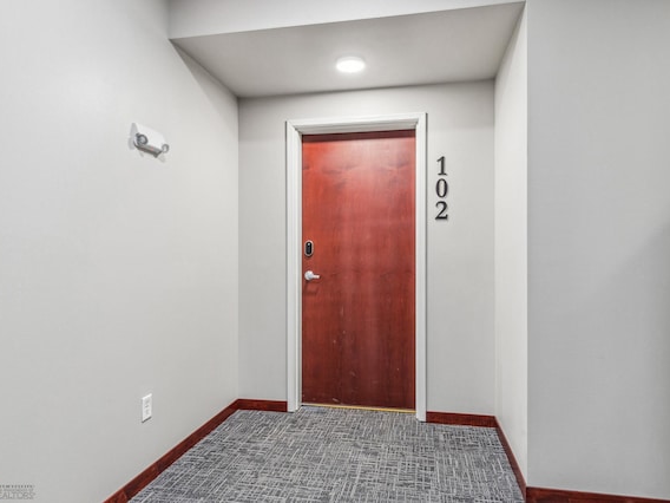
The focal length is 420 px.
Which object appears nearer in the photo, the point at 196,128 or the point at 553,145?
the point at 553,145

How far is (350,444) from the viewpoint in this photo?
234 cm

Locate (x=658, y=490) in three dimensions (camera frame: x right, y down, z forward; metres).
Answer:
(1.33, 0.98, 1.71)

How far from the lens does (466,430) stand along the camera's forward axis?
100 inches

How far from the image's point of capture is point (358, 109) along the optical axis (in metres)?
2.78

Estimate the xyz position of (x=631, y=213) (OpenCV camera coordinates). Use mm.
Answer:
(1242, -160, 1742)

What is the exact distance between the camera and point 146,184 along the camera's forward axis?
1.98m

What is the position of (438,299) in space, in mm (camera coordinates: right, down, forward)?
(658, 305, 2673)

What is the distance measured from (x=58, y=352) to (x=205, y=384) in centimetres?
112

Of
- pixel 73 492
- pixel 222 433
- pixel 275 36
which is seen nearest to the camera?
pixel 73 492

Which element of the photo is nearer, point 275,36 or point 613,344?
point 613,344

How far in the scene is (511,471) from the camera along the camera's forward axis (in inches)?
80.2

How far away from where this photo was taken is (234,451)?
7.48ft

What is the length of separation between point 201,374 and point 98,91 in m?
1.57

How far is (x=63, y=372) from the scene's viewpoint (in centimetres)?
152

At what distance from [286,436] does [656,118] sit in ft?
7.90

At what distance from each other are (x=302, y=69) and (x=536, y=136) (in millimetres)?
1375

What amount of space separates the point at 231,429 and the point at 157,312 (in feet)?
3.19

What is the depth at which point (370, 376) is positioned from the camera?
9.36 feet

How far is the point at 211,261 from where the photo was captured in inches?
102

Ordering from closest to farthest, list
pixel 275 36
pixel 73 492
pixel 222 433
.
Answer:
pixel 73 492, pixel 275 36, pixel 222 433

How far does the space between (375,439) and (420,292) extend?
0.92 m

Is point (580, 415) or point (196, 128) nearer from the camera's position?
point (580, 415)
